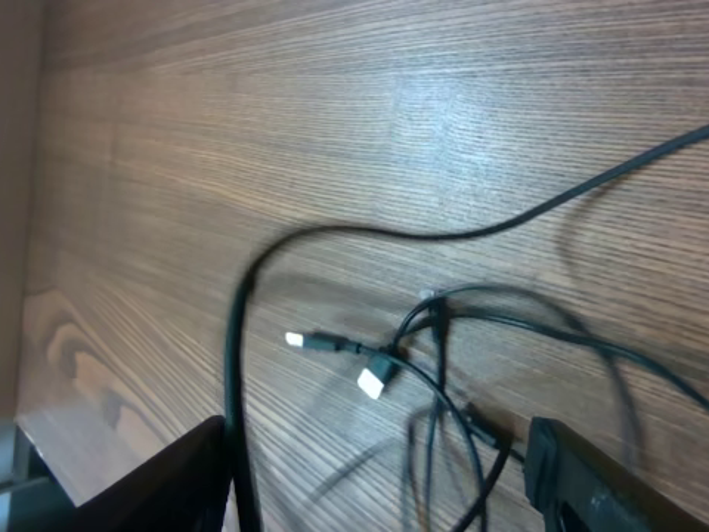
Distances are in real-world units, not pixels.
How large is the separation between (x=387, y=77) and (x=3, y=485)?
100.11 inches

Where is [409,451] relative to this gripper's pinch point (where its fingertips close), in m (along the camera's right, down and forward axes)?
(0.025, 0.069, 0.172)

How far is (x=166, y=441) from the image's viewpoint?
449 millimetres

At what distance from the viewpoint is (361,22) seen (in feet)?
0.947

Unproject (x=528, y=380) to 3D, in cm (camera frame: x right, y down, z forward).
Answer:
(8.2, 5.4, 22.1)

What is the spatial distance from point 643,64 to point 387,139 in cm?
13.3

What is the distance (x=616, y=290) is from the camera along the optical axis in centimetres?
19.5

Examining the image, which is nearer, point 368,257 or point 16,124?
point 368,257

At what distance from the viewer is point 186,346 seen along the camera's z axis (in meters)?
0.423

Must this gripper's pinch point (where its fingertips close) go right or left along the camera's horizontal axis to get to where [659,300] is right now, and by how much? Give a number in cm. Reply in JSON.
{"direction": "right", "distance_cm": 11.7}

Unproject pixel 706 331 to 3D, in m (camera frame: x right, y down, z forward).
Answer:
(0.135, 0.025, 0.173)

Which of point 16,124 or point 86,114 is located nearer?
point 86,114

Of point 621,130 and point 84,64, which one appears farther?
point 84,64

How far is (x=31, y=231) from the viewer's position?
698 mm

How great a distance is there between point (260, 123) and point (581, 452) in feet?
1.074

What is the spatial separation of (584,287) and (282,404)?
22.0cm

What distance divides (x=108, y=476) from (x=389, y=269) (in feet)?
1.464

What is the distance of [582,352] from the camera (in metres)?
0.204

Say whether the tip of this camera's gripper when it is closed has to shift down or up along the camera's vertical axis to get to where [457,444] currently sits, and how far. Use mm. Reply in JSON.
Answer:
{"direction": "down", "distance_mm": 58}

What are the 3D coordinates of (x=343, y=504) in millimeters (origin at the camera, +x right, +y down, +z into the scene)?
(-6, 150, 301)

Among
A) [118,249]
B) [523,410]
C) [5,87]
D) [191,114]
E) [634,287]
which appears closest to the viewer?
[634,287]

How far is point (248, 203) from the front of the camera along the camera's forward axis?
0.364 meters

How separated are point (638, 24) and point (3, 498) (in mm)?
2751

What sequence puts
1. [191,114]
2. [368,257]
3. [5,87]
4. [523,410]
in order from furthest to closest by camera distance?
[5,87] → [191,114] → [368,257] → [523,410]

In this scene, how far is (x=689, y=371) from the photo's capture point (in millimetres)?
177

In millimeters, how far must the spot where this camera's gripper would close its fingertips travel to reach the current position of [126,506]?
48

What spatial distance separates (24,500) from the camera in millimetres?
2178
